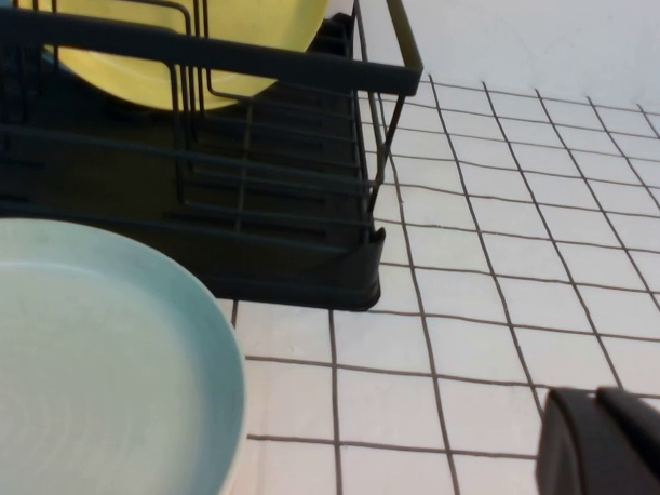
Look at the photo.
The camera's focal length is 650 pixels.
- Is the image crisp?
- No, it looks somewhat soft, with the dark object at the lower right corner blurred.
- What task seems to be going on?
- Probably placing dishes in a drying rack.
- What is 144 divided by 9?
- 144 divided by 9 is 16.
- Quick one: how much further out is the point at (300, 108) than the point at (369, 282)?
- 11.1 cm
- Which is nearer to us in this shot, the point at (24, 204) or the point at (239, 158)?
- the point at (24, 204)
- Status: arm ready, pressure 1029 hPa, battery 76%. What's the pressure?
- The pressure is 1029 hPa.
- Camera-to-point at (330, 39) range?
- 51.2 cm
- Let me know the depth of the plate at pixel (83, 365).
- 27.6 cm
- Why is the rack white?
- It's not white; it's black.
